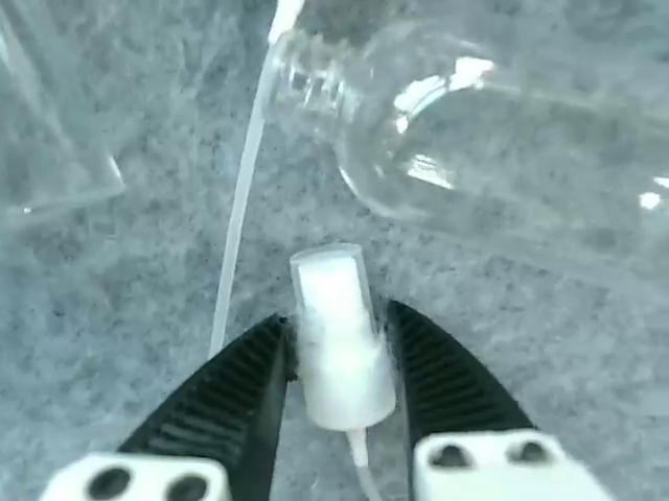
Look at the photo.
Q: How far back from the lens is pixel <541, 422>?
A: I'd say 129 mm.
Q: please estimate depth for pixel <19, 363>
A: It's about 138 mm away.
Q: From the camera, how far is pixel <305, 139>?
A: 114 mm.
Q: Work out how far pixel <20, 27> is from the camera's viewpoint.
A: The depth is 111 mm.
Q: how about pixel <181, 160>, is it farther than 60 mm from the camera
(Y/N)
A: Y
